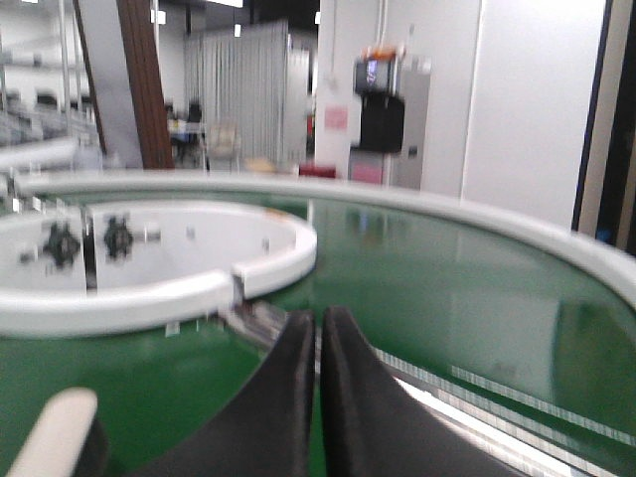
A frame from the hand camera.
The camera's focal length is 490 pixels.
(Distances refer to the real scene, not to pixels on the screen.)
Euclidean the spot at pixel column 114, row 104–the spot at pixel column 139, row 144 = 255 millimetres
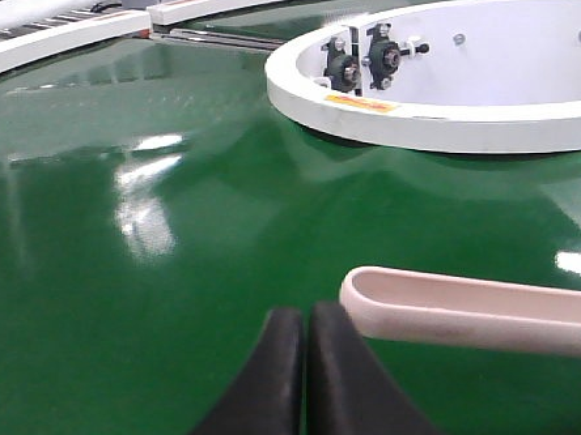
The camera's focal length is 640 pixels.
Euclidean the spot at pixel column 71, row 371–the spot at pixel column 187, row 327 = 70 millimetres
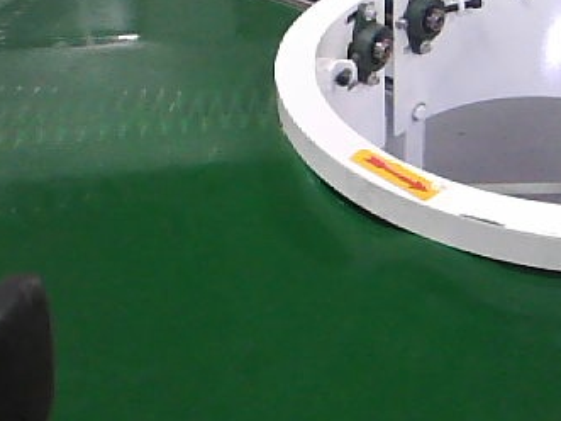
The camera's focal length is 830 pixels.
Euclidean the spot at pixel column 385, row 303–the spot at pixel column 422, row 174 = 116 millimetres
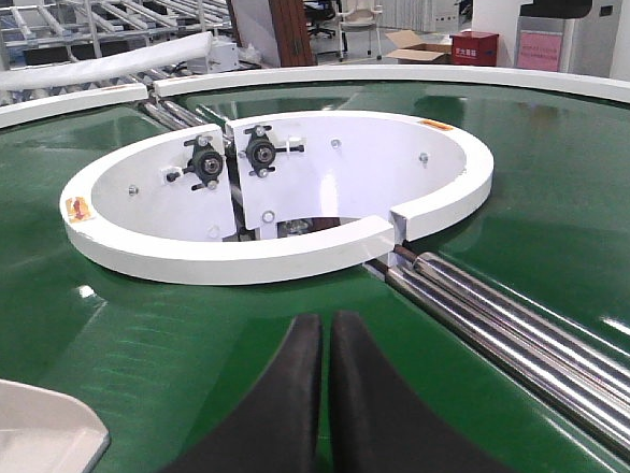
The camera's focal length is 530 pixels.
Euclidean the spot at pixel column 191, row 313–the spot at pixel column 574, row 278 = 399 millimetres
